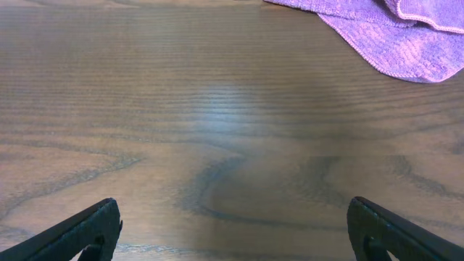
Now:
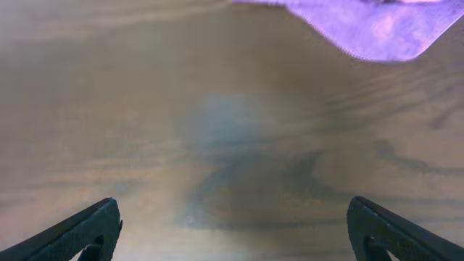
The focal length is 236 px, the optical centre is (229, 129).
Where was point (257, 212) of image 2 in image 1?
[265, 208]
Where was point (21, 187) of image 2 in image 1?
[21, 142]
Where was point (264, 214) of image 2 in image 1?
[271, 210]
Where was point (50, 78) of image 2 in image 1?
[72, 41]
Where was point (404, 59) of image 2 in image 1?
[430, 82]
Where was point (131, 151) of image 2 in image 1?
[142, 125]
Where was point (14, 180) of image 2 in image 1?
[16, 134]
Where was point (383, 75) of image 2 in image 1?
[407, 94]
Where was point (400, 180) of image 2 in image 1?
[415, 198]
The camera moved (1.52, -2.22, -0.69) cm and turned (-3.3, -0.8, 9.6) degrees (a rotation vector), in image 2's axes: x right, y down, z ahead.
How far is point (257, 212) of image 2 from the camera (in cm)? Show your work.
Match in image 1: (265, 208)
Lens distortion: small
Corrected for the turn = (265, 208) rotated by (3.3, 0.8, -9.6) degrees = (279, 186)
Disparity in y = 186 - 212 = -26 px
Pixels from centre = 186 - 129 = 57 px
Depth = (focal length · move down - pixels from centre · move ahead) / disparity = (236 · (-2.22) - 57 · (-0.69)) / (-26) = (-523.92 - (-39.33)) / (-26) = -484.59 / (-26) = 18.6 cm
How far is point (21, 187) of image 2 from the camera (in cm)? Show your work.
Match in image 1: (21, 142)
Lens distortion: small
Corrected for the turn = (21, 142) rotated by (3.3, 0.8, -9.6) degrees = (32, 162)
Disparity in y = 162 - 187 = -25 px
Pixels from centre = 162 - 129 = 33 px
Depth = (focal length · move down - pixels from centre · move ahead) / disparity = (236 · (-2.22) - 33 · (-0.69)) / (-25) = (-523.92 - (-22.77)) / (-25) = -501.15 / (-25) = 20.0 cm
